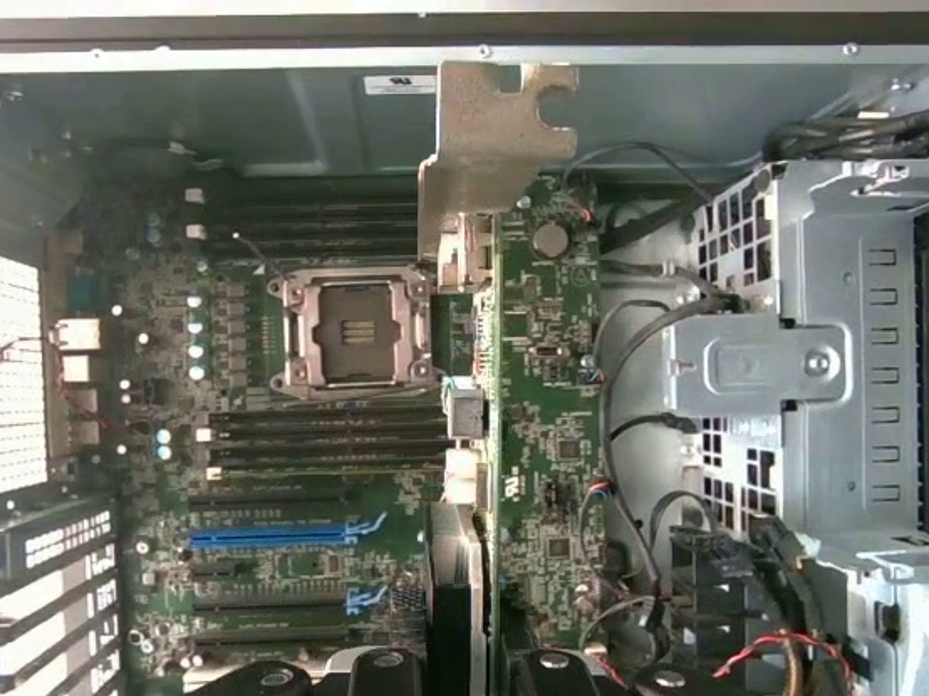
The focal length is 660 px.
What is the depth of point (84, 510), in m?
0.345
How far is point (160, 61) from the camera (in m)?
0.235
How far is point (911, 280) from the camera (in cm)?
31.4
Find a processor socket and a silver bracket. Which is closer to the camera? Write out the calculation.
Processor socket: at (358, 321), depth: about 38.3 cm
Silver bracket: at (730, 363), depth: about 31.2 cm
Compare the depths: 31.2 < 38.3
Closer: silver bracket
